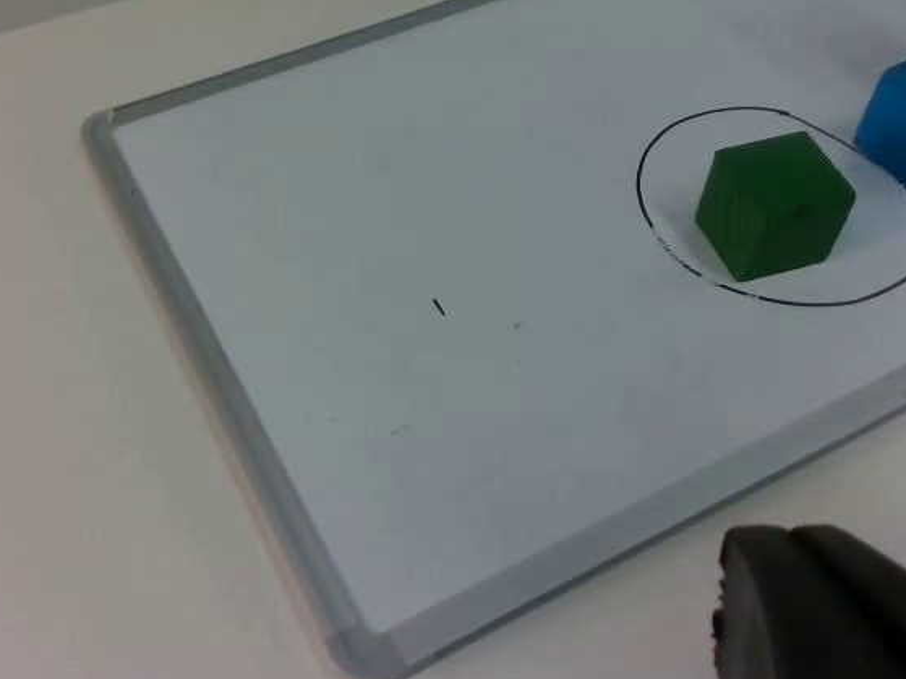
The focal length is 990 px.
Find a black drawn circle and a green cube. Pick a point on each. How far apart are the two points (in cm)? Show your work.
Black drawn circle: at (639, 187), depth ≈ 56.1 cm
Green cube: at (773, 209), depth ≈ 47.8 cm
Gap across the image ≈ 4.9 cm
Depth gap = 56.1 - 47.8 = 8.3 cm
Distance = √(gap across the image² + depth gap²) = √(4.9² + 8.3²) = 9.6 cm
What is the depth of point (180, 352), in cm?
49.6
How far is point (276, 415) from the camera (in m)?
0.468
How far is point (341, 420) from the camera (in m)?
0.464
